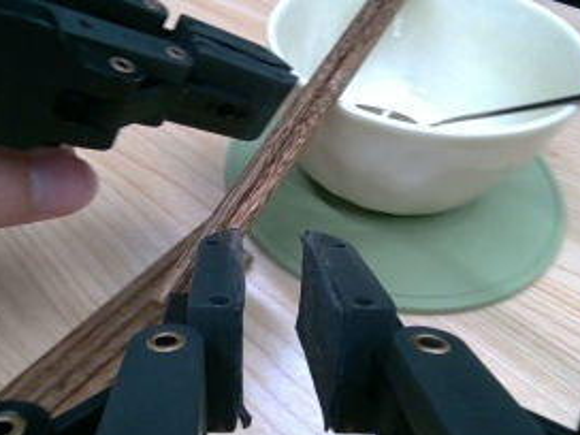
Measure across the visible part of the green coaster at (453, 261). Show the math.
Physical span ≈ 13.5 cm
Edges: (259, 243), (564, 232)
Span in the image = √((564 − 259)² + (243 − 232)²) = 305 px
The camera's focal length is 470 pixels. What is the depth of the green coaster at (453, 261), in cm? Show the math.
Distance from the camera = focal length × physical span / span in the image = 470 × 13.5 / 305 = 20.8 cm
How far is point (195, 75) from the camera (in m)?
0.13
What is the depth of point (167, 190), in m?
0.22
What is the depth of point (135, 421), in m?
0.05
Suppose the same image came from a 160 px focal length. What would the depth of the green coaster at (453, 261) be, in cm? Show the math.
Distance from the camera = focal length × physical span / span in the image = 160 × 13.5 / 305 = 7.1 cm
